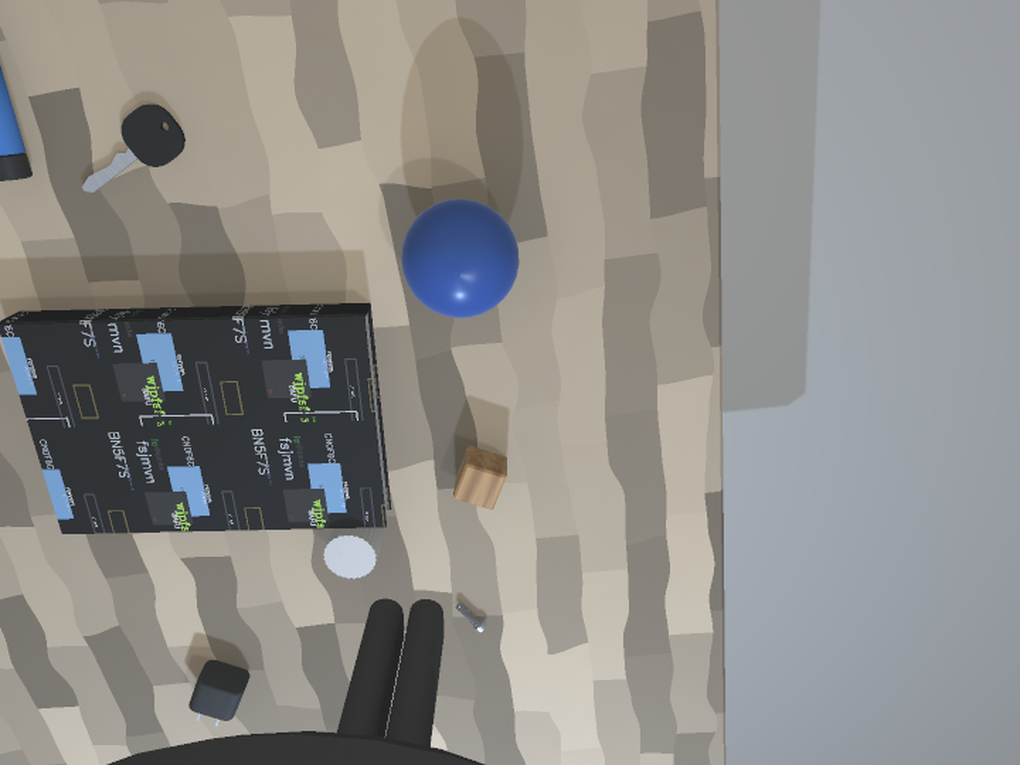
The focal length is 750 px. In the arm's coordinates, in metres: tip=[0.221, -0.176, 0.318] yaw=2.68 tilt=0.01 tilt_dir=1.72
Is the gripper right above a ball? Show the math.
Ball: pixel (459, 258)
Spot straight below the gripper: (470, 268)
Error right in the image ~ -0.004 m
Error up in the image ~ 0.004 m
Image right, in the arm's axes = (cos(yaw), sin(yaw)) = (cos(2.68), sin(2.68)) = (-0.895, 0.445)
Image up, in the arm's axes = (-sin(yaw), cos(yaw)) = (-0.445, -0.895)
Move = error right * image right + error up * image up = -0.004 * (-0.895, 0.445) + 0.004 * (-0.445, -0.895) = (0.002, -0.005) m
New position = tip + move = (0.221, -0.176) + (0.002, -0.005) = (0.223, -0.181) m
Distance to move = sqrt(0.002**2 + (-0.005)**2) = 0.005 m
Lined up (within 0.02 m)? 0.005 < 0.02, so yes
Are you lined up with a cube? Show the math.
Cube: pixel (480, 478)
Spot straight below the gripper: (470, 268)
Error right in the image ~ 0.003 m
Error up in the image ~ -0.127 m
Image right, in the arm's axes = (cos(yaw), sin(yaw)) = (cos(2.68), sin(2.68)) = (-0.895, 0.445)
Image up, in the arm's axes = (-sin(yaw), cos(yaw)) = (-0.445, -0.895)
Move = error right * image right + error up * image up = 0.003 * (-0.895, 0.445) + (-0.127) * (-0.445, -0.895) = (0.054, 0.115) m
New position = tip + move = (0.221, -0.176) + (0.054, 0.115) = (0.275, -0.061) m
Distance to move = sqrt(0.054**2 + 0.115**2) = 0.127 m
Lined up (within 0.02 m)? 0.127 >= 0.02, so no
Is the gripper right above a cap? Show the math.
Cap: pixel (353, 551)
Spot straight below the gripper: (470, 268)
Error right in the image ~ -0.071 m
Error up in the image ~ -0.175 m
Image right, in the arm's axes = (cos(yaw), sin(yaw)) = (cos(2.68), sin(2.68)) = (-0.895, 0.445)
Image up, in the arm's axes = (-sin(yaw), cos(yaw)) = (-0.445, -0.895)
Move = error right * image right + error up * image up = -0.071 * (-0.895, 0.445) + (-0.175) * (-0.445, -0.895) = (0.141, 0.125) m
New position = tip + move = (0.221, -0.176) + (0.141, 0.125) = (0.362, -0.051) m
Distance to move = sqrt(0.141**2 + 0.125**2) = 0.188 m
Lined up (within 0.02 m)? 0.188 >= 0.02, so no
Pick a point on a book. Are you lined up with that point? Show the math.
Book: pixel (204, 417)
Spot straight below the gripper: (470, 268)
Error right in the image ~ -0.146 m
Error up in the image ~ -0.092 m
Image right, in the arm's axes = (cos(yaw), sin(yaw)) = (cos(2.68), sin(2.68)) = (-0.895, 0.445)
Image up, in the arm's axes = (-sin(yaw), cos(yaw)) = (-0.445, -0.895)
Move = error right * image right + error up * image up = -0.146 * (-0.895, 0.445) + (-0.092) * (-0.445, -0.895) = (0.172, 0.017) m
New position = tip + move = (0.221, -0.176) + (0.172, 0.017) = (0.393, -0.159) m
Distance to move = sqrt(0.172**2 + 0.017**2) = 0.173 m
Lined up (within 0.02 m)? 0.173 >= 0.02, so no
